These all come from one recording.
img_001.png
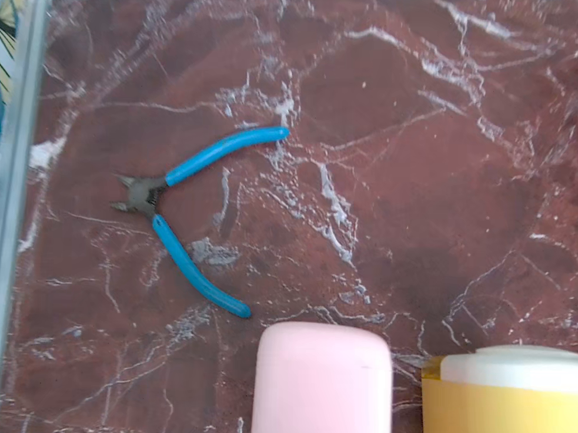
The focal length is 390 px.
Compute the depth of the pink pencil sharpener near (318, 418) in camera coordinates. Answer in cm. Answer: 14.6 centimetres
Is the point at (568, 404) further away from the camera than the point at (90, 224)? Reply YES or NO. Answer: NO
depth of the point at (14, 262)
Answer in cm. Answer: 25.7 centimetres
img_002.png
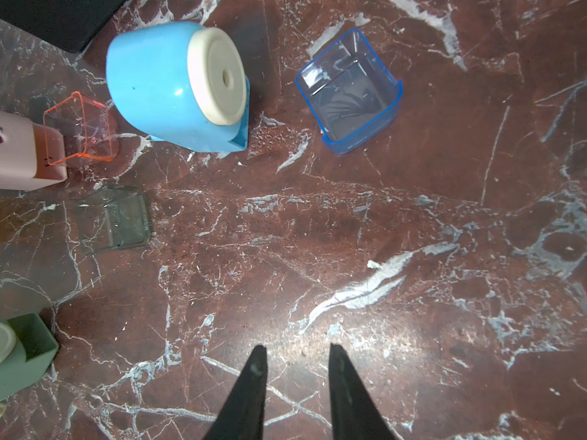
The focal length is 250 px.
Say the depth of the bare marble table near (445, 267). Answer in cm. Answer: 16.7 centimetres
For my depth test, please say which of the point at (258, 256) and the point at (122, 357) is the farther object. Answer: the point at (122, 357)
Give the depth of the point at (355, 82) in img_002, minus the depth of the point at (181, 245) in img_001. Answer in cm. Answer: -6.4 centimetres
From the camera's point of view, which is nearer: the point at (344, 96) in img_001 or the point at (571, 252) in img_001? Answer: the point at (571, 252) in img_001
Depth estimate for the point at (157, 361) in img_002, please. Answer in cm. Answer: 24.2 centimetres
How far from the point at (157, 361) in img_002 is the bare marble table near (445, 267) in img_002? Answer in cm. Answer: 26.5 centimetres
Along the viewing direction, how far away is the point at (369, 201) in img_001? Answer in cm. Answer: 26.0 centimetres
